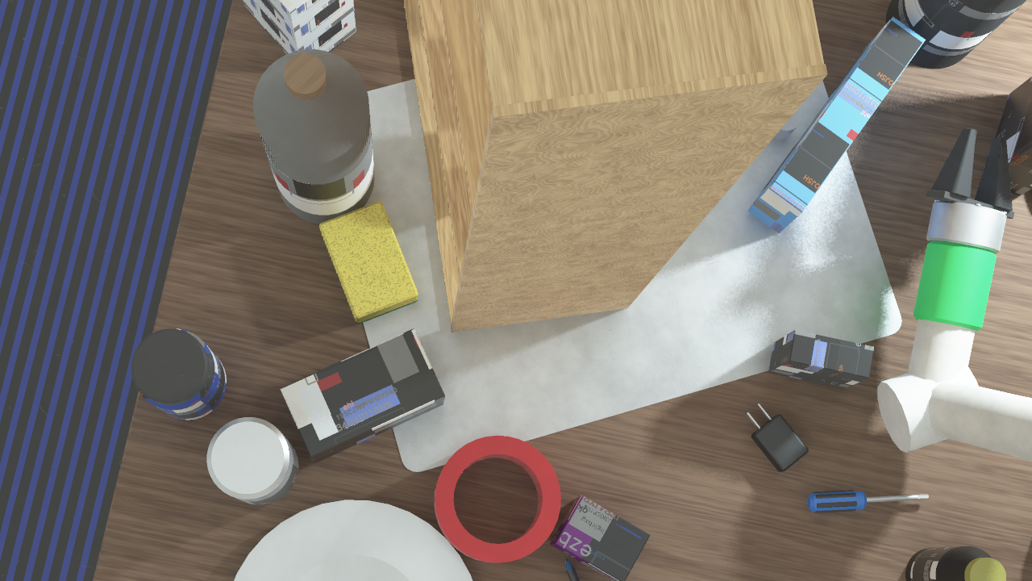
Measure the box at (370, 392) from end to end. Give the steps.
True size ≈ 12.3 cm
Edge pixels: (296, 426), (431, 365)
Size in pixels = √((431 - 296)² + (426 - 365)²) = 148 px
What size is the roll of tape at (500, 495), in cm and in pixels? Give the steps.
True size ≈ 10.8 cm
Edge pixels: (452, 544), (542, 454)
Size in pixels = √((542 - 452)² + (544 - 454)²) = 127 px
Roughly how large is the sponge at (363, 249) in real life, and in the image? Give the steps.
True size ≈ 9.4 cm
Edge pixels: (349, 212), (388, 311)
Size in pixels = √((388 - 349)² + (311 - 212)²) = 106 px
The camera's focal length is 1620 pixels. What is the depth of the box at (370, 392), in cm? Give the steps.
Depth = focal length · true size / size in pixels = 1620 · 12.3 / 148 = 134.6 cm
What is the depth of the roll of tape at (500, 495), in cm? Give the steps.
Depth = focal length · true size / size in pixels = 1620 · 10.8 / 127 = 137.8 cm
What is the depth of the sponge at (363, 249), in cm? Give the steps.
Depth = focal length · true size / size in pixels = 1620 · 9.4 / 106 = 143.7 cm
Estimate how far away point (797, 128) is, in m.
1.503
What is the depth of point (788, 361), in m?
1.384
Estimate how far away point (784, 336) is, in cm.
142.3
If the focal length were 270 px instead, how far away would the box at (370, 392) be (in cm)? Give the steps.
Depth = focal length · true size / size in pixels = 270 · 12.3 / 148 = 22.4 cm
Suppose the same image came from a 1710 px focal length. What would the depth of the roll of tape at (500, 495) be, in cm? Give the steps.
Depth = focal length · true size / size in pixels = 1710 · 10.8 / 127 = 145.4 cm
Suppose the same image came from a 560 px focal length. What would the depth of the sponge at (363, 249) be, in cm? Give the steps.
Depth = focal length · true size / size in pixels = 560 · 9.4 / 106 = 49.7 cm
